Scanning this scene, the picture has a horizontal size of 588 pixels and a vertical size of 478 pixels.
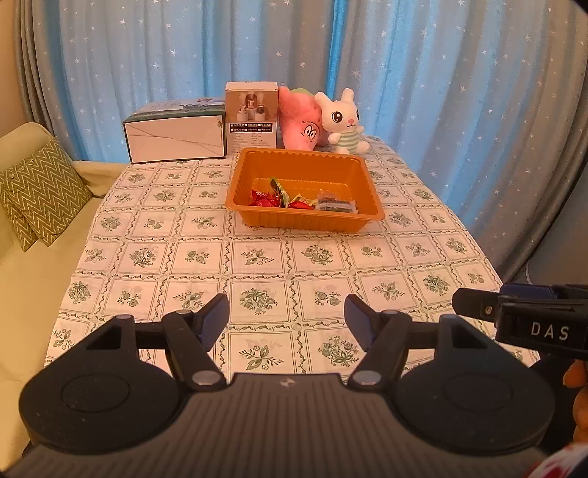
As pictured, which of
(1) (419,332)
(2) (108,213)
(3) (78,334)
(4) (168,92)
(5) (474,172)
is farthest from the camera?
(5) (474,172)

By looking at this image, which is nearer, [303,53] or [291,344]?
[291,344]

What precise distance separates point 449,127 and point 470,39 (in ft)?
1.20

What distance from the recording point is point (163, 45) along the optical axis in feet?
2.50

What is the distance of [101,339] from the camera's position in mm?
71

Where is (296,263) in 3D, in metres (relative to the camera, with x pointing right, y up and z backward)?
(0.016, -0.052, -0.451)

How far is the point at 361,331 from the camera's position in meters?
0.11

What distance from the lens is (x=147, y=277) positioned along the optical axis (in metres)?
0.40

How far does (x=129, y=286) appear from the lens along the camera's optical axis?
38.5 centimetres

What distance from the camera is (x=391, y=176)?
68.6 cm

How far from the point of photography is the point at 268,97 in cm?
62.7

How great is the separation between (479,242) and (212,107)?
1.35 metres

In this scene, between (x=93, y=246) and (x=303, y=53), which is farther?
(x=303, y=53)

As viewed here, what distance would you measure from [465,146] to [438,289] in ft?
2.44

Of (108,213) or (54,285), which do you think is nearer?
(108,213)

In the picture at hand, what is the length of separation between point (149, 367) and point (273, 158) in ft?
1.89

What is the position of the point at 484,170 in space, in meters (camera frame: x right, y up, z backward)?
(0.873, 0.272, -0.962)

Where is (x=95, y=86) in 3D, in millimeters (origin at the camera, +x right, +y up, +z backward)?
(-881, 669, -899)

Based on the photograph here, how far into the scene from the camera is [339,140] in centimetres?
69.4

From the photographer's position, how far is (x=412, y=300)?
400 millimetres

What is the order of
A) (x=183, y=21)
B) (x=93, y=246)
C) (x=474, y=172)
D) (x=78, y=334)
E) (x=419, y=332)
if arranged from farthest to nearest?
(x=474, y=172) → (x=183, y=21) → (x=93, y=246) → (x=78, y=334) → (x=419, y=332)

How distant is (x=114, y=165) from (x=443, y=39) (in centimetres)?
141.0

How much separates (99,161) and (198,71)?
644 millimetres
